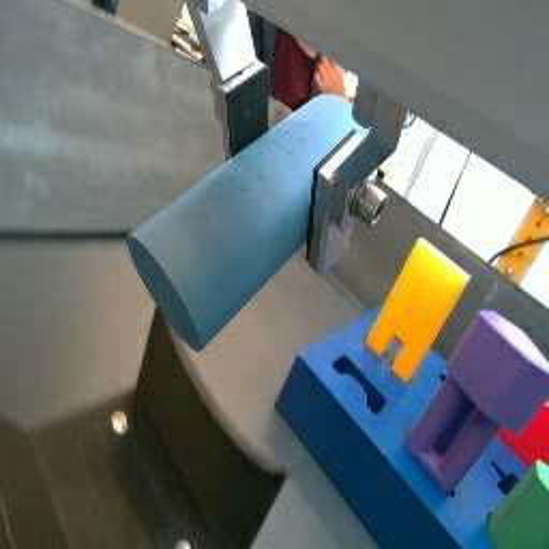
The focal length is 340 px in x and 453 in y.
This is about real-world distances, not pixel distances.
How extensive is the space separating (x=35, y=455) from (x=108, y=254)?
0.638 ft

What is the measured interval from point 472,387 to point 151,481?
0.221 meters

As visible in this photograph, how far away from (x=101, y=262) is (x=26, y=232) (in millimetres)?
67

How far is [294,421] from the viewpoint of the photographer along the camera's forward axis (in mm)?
301

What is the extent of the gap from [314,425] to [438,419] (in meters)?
0.098

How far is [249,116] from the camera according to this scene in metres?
0.135

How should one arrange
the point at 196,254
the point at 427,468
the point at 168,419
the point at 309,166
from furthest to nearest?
the point at 427,468 → the point at 168,419 → the point at 309,166 → the point at 196,254

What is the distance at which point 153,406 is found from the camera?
234mm

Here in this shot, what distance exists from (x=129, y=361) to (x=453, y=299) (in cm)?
29.2

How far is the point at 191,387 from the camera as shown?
8.18 inches

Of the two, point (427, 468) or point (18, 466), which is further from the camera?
point (427, 468)

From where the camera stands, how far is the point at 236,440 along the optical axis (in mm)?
188

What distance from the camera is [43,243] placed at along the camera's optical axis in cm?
31.9

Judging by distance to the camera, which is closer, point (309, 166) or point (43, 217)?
point (309, 166)

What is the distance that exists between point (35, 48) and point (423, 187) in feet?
6.769

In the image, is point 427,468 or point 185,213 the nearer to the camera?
point 185,213

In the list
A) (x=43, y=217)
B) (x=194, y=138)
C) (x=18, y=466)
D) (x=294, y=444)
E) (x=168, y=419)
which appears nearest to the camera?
(x=18, y=466)

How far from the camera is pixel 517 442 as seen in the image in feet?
1.135

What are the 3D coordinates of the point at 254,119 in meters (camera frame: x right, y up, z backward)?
(-0.006, 0.048, -0.136)

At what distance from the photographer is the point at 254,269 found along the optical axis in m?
0.110

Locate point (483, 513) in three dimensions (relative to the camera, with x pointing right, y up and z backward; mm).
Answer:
(168, -140, -259)

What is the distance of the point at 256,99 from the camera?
13.3 centimetres

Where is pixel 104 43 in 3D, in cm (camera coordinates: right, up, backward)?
(-19.7, 20.8, -39.8)
